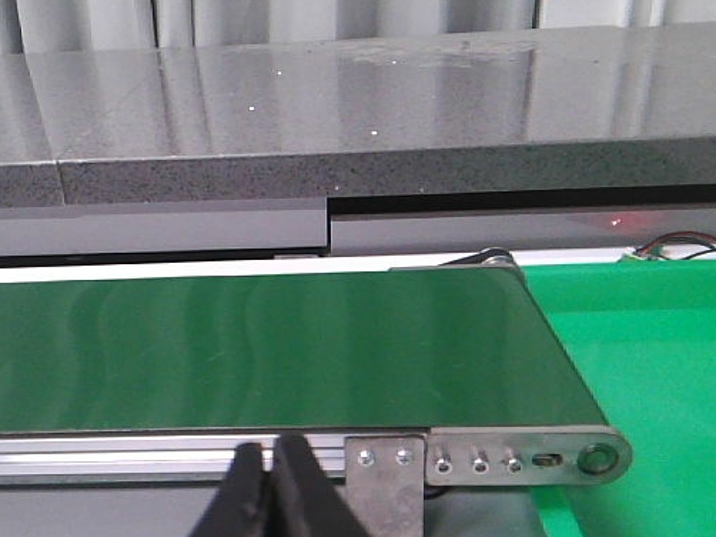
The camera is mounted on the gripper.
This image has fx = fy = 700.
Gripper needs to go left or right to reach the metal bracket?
right
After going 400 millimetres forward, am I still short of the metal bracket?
nope
